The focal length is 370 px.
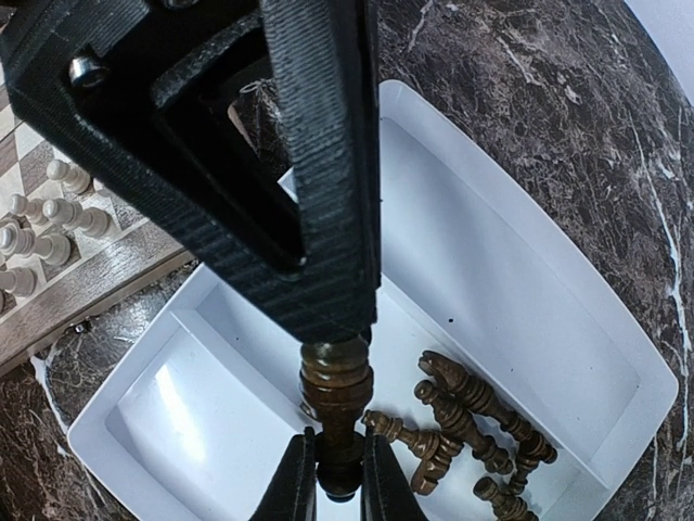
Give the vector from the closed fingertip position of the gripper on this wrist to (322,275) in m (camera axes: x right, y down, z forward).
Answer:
(-0.003, -0.049, -0.028)

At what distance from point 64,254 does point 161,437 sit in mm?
118

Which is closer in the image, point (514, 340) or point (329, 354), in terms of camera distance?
point (329, 354)

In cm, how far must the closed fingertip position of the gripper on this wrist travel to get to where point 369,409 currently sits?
9.4

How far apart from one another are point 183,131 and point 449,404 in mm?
174

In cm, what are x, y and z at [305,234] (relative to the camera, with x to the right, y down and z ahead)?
(-0.5, -0.4, 6.2)

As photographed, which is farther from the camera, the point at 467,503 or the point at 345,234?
the point at 467,503

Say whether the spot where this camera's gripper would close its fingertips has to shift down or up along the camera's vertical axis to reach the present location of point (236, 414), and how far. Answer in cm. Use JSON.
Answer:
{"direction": "down", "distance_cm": 3.1}

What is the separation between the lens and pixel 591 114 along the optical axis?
0.706ft

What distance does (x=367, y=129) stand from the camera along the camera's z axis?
57 mm

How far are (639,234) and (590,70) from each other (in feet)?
0.440

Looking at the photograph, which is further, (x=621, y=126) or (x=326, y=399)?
(x=621, y=126)

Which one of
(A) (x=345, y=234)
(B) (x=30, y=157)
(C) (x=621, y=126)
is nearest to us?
(A) (x=345, y=234)

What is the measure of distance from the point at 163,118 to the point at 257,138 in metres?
0.149

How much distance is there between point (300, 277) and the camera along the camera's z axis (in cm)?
6.6

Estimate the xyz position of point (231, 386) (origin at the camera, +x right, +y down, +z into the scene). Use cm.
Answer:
(-5.7, 6.8, 18.8)

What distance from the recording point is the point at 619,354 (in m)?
0.195

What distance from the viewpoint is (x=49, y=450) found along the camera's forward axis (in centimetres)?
18.0

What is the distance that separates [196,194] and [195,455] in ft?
0.596

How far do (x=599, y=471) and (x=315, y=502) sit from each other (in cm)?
22.4

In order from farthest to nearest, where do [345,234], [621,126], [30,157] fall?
1. [621,126]
2. [30,157]
3. [345,234]

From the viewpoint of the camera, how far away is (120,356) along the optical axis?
0.190 m

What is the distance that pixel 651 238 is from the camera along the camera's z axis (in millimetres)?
206

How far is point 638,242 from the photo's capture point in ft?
0.674

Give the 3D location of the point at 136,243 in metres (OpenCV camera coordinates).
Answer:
(-0.104, -0.009, 0.174)

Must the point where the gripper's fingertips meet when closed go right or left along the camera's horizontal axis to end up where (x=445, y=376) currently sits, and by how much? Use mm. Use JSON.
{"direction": "right", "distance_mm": 54}

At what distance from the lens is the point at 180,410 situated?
18.6cm
